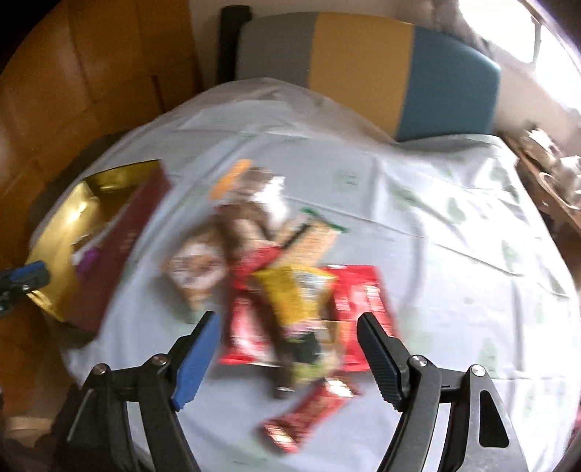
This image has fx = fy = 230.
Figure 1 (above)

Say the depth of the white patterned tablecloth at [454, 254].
Around 24.7 cm.

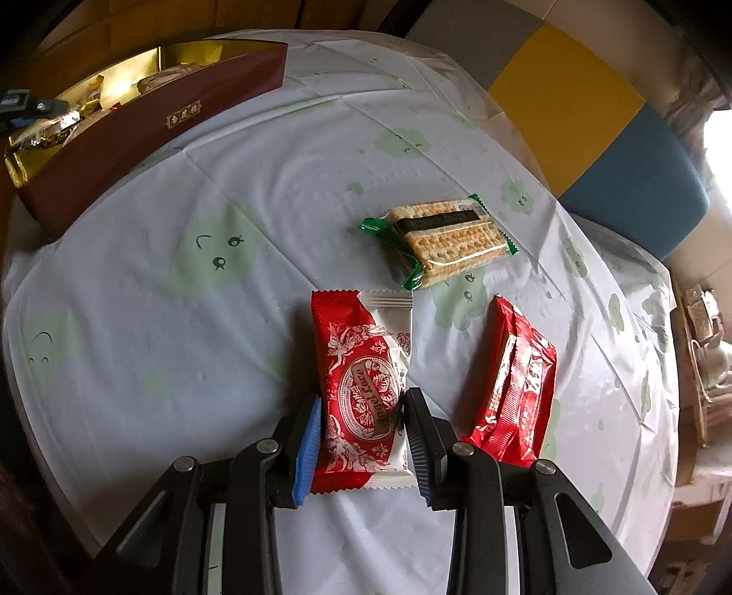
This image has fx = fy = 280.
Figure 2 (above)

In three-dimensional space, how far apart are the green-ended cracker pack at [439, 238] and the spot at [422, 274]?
~2.8 cm

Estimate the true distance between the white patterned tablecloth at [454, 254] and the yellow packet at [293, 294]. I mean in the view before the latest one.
That's roughly 23.3 cm.

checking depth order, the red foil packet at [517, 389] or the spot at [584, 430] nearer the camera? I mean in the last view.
It looks like the red foil packet at [517, 389] is nearer.

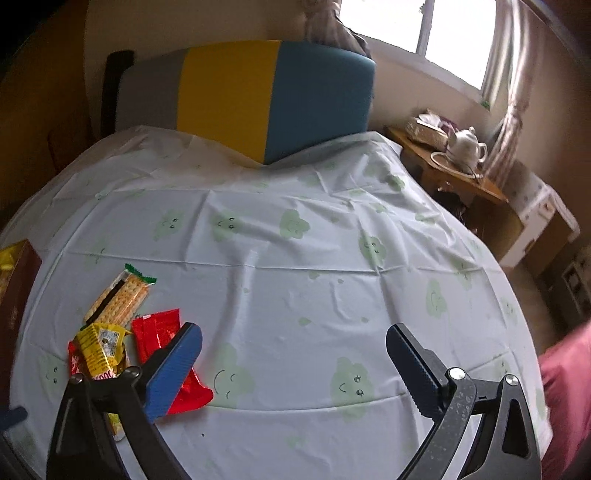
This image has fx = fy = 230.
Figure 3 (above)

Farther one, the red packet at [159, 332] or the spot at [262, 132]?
The spot at [262, 132] lies farther out.

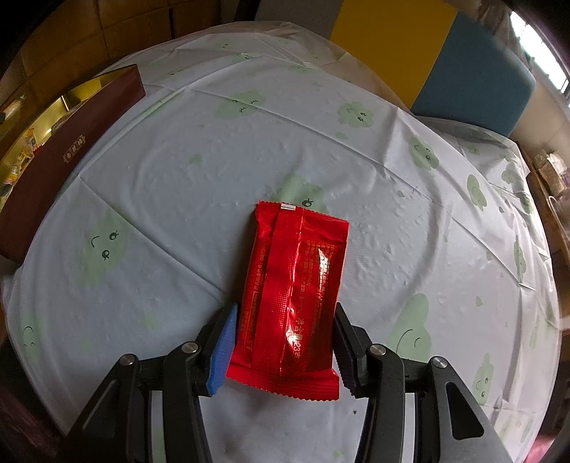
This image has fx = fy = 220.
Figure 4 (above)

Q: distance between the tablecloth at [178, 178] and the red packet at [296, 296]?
approx 12.5 cm

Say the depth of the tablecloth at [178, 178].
15.1 cm or so.

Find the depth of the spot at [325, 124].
Its depth is about 19.9 cm.

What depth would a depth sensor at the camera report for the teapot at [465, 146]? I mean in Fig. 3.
I'd say 63.8 cm.

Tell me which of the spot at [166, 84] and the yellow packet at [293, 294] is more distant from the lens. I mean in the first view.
The spot at [166, 84] is farther.

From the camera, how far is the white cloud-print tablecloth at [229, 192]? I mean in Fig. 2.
14.6 cm, roughly.

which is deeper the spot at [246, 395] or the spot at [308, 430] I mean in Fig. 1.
Looks like the spot at [246, 395].

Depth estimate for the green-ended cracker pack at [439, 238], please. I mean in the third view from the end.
It's 16.1 cm away.

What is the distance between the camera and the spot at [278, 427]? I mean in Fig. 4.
Roughly 9.6 cm.

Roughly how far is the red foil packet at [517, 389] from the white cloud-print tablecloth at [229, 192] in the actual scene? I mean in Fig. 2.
About 20.9 cm, straight-line.

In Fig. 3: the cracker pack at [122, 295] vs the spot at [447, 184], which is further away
Probably the spot at [447, 184].

